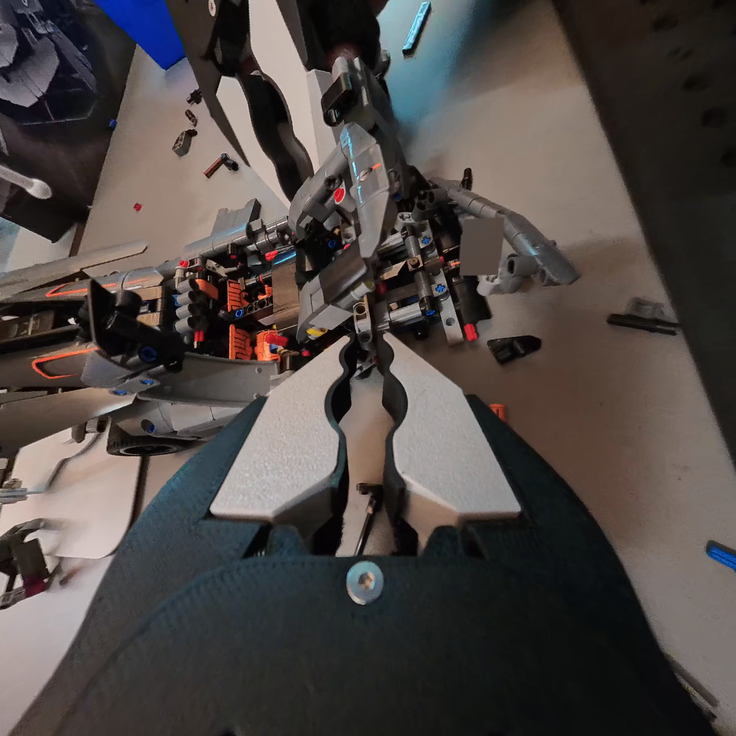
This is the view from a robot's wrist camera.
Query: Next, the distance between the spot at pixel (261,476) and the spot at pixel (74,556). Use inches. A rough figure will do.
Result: roughly 11 in
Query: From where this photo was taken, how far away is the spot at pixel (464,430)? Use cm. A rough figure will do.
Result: I'd say 8 cm.
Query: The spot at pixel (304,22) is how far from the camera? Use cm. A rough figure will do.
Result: That's 13 cm.
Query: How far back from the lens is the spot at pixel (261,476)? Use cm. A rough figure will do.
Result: 7 cm from the camera.
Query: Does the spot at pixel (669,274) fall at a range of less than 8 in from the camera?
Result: Yes
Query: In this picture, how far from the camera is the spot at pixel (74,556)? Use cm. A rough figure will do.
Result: Estimated at 22 cm.
